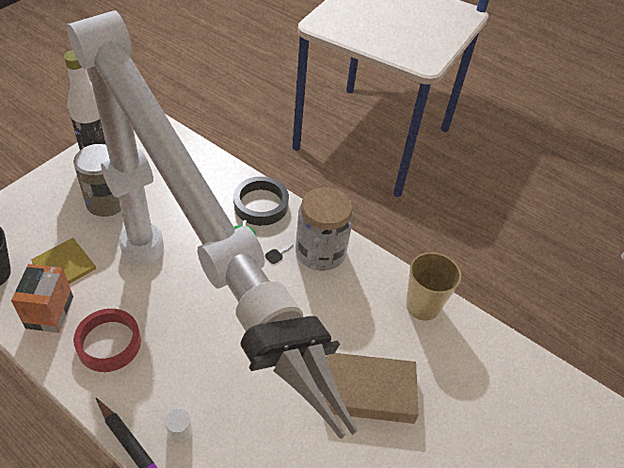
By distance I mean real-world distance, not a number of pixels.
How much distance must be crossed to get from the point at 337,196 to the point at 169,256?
0.296 meters

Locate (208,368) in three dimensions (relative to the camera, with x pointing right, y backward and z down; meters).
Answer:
(-0.151, -0.916, 0.196)

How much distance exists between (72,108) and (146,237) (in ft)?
0.869

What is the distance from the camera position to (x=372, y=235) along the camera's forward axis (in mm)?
1924

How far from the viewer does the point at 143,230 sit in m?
0.983

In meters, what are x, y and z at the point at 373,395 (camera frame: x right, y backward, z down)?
(0.084, -0.880, 0.222)

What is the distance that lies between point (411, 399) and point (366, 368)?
74 mm

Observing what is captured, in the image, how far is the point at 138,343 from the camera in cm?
91.9

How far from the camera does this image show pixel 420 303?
3.158 feet

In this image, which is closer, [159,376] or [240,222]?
[159,376]

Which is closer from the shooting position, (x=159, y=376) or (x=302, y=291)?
(x=159, y=376)

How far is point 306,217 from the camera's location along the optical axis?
96.9 centimetres

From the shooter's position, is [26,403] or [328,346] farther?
[26,403]

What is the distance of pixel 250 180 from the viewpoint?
1137 mm

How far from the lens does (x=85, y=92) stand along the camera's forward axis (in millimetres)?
1038

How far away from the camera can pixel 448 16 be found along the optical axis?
1.884m

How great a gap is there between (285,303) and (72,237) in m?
0.551
